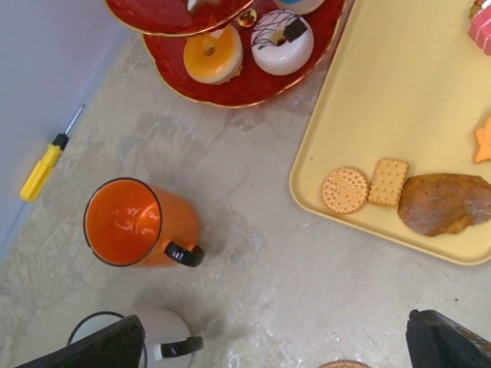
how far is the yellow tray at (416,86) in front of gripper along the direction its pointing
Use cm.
About 34.6 cm.
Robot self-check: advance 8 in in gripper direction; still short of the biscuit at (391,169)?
Yes.
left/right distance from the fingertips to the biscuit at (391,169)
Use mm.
That's 93 mm to the right.
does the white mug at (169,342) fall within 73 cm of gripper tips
Yes.
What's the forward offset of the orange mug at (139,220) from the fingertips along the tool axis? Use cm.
Roughly 27.5 cm.
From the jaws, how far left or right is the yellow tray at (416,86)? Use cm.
Roughly 12.2 cm to the right for the yellow tray at (416,86).
